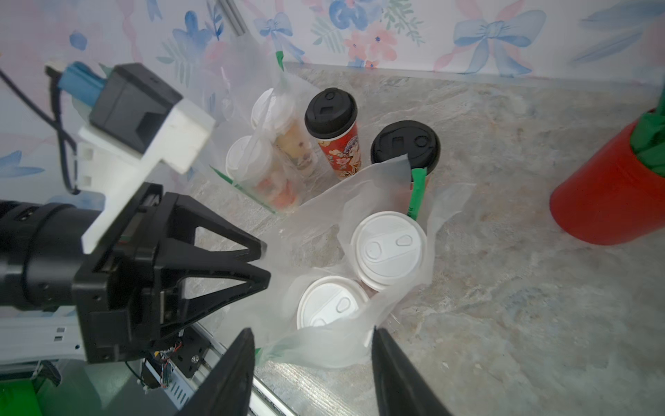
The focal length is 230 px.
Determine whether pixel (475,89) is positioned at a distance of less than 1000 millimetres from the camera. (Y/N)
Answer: Y
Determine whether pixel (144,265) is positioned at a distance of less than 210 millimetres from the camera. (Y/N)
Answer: Y
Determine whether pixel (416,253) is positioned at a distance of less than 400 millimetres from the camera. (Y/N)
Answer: Y
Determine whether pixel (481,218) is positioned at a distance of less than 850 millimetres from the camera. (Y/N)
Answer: Y
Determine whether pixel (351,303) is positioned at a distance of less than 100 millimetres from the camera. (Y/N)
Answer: N
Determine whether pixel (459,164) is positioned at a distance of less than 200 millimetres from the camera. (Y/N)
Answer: N
